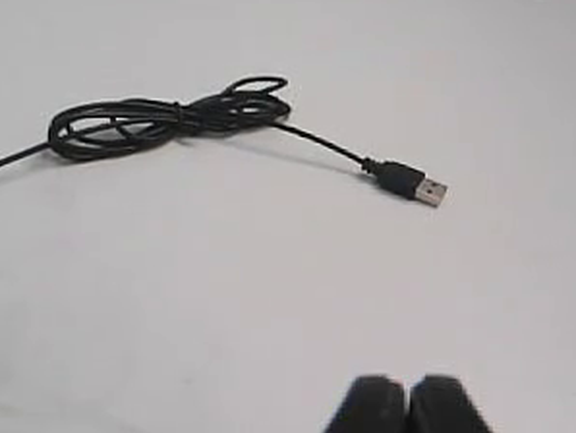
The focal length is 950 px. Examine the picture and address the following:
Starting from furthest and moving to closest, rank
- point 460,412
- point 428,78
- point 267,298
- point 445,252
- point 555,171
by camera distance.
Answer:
point 428,78
point 555,171
point 445,252
point 267,298
point 460,412

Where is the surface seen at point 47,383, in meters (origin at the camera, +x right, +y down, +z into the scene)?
(-0.076, 0.053, 0.315)

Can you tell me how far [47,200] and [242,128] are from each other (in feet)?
0.319

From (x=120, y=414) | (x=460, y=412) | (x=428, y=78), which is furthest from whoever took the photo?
(x=428, y=78)

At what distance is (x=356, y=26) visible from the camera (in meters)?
0.539

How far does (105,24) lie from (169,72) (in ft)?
0.182

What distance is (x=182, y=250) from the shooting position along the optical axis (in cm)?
37.3

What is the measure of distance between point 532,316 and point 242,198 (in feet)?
0.425

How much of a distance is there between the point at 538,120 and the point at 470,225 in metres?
0.105

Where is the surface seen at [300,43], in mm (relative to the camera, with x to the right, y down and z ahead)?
(7, -93, 515)

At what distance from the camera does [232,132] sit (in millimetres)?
441

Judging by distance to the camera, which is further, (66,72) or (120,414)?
(66,72)

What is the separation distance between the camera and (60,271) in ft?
1.172

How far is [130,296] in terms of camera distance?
350mm

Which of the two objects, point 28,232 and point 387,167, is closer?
point 28,232

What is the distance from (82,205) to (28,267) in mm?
40

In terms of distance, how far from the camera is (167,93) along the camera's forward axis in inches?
18.14

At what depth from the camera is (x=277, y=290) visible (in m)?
0.360

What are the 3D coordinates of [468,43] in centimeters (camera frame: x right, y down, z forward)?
(10.3, -9.9, 53.8)

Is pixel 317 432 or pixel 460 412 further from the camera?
pixel 317 432

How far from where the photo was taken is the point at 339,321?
1.146ft

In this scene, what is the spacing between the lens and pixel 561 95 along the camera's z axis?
0.501m

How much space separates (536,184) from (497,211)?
3.3cm
